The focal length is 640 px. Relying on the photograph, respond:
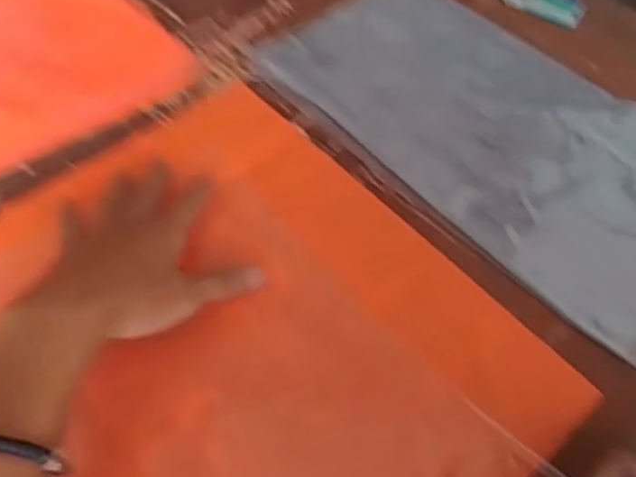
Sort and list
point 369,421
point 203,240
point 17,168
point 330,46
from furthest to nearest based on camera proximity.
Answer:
point 330,46 → point 17,168 → point 203,240 → point 369,421

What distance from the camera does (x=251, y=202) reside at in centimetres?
46.3

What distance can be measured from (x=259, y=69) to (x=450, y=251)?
0.229 meters

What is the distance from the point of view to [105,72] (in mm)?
535

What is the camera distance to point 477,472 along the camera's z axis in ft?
1.117

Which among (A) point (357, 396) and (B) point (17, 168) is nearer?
(A) point (357, 396)

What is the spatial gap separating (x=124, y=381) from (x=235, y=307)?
0.252 feet

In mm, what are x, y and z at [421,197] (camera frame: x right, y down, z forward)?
(77, -31, 469)

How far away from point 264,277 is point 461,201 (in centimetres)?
15.5

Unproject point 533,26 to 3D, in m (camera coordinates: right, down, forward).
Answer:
(0.206, -0.202, 0.594)

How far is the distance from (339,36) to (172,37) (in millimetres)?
145

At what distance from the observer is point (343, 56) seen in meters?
0.537

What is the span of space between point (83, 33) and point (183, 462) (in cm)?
38.0

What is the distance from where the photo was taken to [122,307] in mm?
344

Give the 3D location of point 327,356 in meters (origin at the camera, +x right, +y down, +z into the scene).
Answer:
(0.006, 0.072, 0.395)

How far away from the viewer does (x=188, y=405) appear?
1.218 feet

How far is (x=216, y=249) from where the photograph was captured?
43.5cm

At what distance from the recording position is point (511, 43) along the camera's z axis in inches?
21.41

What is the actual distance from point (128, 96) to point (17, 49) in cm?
11.0

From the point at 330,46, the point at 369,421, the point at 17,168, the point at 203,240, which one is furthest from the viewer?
the point at 330,46

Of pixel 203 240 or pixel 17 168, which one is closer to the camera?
pixel 203 240

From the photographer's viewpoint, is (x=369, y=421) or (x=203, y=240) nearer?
(x=369, y=421)

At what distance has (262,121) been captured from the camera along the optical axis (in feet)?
1.673
